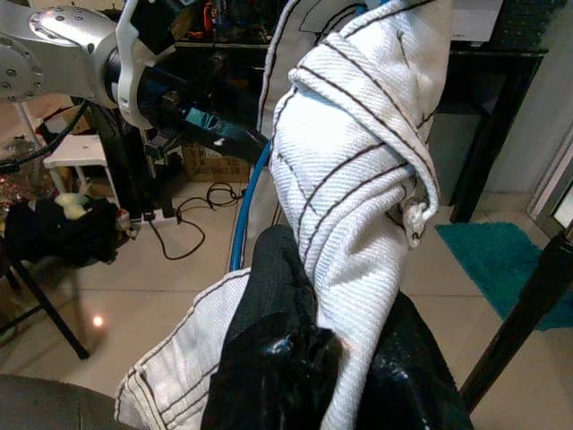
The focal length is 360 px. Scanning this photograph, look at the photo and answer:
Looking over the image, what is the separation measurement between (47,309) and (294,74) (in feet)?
3.549

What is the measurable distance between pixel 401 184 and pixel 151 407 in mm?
111

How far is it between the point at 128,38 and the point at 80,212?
1108 mm

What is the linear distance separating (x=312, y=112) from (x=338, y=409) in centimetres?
5.4

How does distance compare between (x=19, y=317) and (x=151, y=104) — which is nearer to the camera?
(x=151, y=104)

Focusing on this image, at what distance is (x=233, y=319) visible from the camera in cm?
6.3

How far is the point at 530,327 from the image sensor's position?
354 millimetres

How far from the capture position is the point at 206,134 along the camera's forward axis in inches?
8.87

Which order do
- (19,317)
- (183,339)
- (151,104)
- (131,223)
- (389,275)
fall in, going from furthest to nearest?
(131,223), (19,317), (151,104), (183,339), (389,275)

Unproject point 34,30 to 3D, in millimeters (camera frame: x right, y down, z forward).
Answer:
(-171, -125, 249)

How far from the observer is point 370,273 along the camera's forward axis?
0.061 metres

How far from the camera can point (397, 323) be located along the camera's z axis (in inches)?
2.40

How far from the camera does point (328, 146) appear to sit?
6.8cm

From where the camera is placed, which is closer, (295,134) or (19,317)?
(295,134)

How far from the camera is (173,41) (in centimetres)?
22.8

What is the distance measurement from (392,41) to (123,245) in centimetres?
133.0

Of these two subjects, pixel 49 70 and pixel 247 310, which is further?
pixel 49 70

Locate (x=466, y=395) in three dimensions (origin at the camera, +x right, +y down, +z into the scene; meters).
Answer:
(0.233, 0.233, 0.456)

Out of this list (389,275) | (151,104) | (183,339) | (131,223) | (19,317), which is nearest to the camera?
(389,275)

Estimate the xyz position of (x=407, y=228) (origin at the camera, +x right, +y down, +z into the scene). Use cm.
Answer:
(2.4, 0.3, 6.9)

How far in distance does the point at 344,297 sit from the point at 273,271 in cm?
1.4

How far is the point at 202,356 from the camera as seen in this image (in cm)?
10.8

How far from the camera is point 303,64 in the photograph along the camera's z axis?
0.247ft
